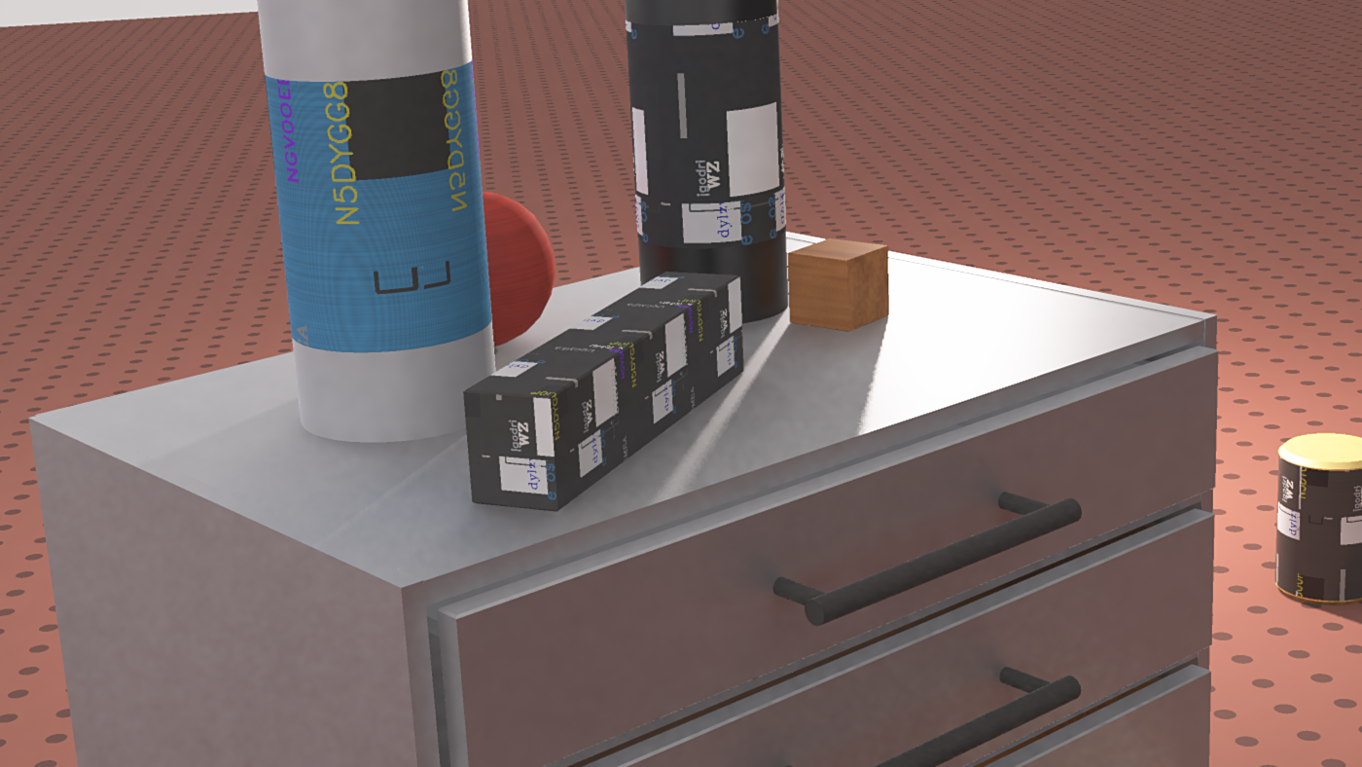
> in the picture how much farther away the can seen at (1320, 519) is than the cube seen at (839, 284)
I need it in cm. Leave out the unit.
50.0
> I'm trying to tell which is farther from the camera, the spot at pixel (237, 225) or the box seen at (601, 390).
spot at pixel (237, 225)
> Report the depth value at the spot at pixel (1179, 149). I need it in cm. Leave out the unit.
326.3
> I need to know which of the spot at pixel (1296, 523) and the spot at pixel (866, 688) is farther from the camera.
spot at pixel (1296, 523)
